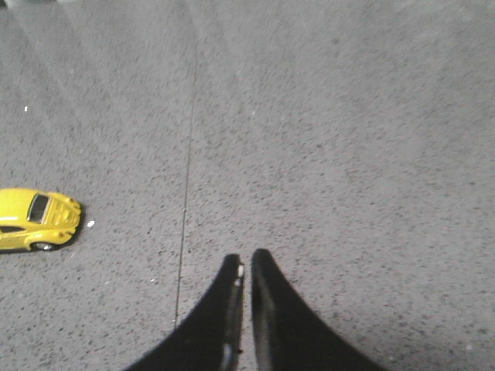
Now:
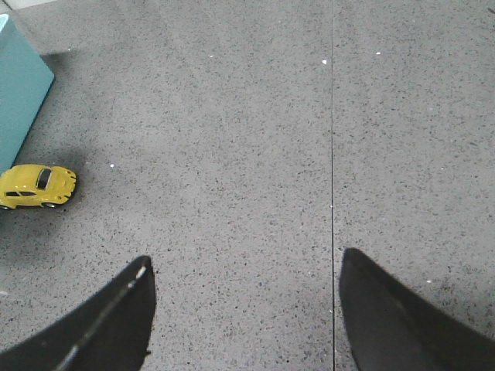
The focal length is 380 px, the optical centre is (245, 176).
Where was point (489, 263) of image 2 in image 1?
[334, 252]
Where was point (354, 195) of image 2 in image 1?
[208, 197]
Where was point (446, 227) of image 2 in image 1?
[295, 221]
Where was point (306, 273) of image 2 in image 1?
[150, 283]
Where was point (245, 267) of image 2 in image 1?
[79, 283]
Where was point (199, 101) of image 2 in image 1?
[51, 112]
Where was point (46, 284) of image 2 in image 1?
out of view
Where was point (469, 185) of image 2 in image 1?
[316, 181]
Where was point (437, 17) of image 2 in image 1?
[291, 43]
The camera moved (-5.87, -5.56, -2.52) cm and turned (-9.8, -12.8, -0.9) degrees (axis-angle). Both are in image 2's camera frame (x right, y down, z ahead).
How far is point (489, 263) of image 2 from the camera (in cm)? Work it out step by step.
Match in image 1: (334, 252)
Lens distortion: small
With the camera's turn undone = (334, 252) rotated by (9.8, 12.8, 0.9) degrees = (427, 191)
Disparity in y = 191 - 263 = -72 px
Pixels from centre = 191 - 176 = 15 px
Depth = (focal length × move down - pixels from centre × move ahead) / disparity = (380 × (-5.56) - 15 × (-2.52)) / (-72) = (-2112.8 - (-37.8)) / (-72) = -2075 / (-72) = 28.8 cm
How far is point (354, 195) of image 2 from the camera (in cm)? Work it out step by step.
Match in image 1: (208, 197)
Lens distortion: small
With the camera's turn undone = (208, 197) rotated by (9.8, 12.8, 0.9) degrees = (294, 132)
Disparity in y = 132 - 195 = -63 px
Pixels from centre = 132 - 176 = -44 px
Depth = (focal length × move down - pixels from centre × move ahead) / disparity = (380 × (-5.56) - (-44) × (-2.52)) / (-63) = (-2112.8 - 110.88) / (-63) = -2223.68 / (-63) = 35.3 cm
